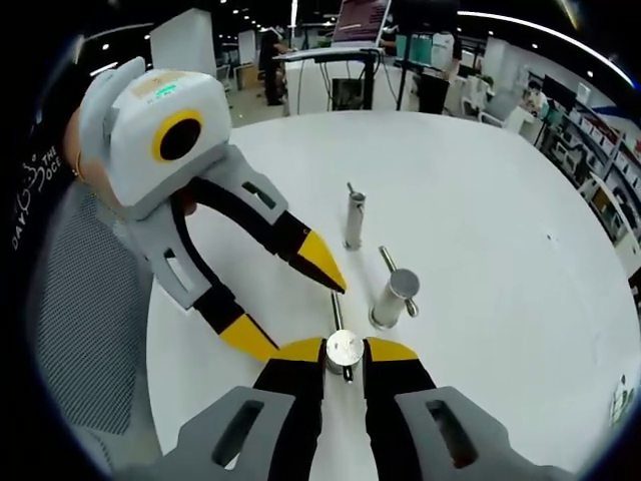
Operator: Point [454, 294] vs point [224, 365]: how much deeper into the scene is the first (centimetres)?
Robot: 3.9 cm farther.
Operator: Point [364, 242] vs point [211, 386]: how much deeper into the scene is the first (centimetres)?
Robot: 9.0 cm farther.
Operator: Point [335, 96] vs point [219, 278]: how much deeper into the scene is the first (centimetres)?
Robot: 155.1 cm farther.
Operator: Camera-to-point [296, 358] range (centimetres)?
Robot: Point [296, 358] sits about 8.4 cm away.
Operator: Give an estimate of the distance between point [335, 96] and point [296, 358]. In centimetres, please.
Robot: It comes to 224.8 cm.
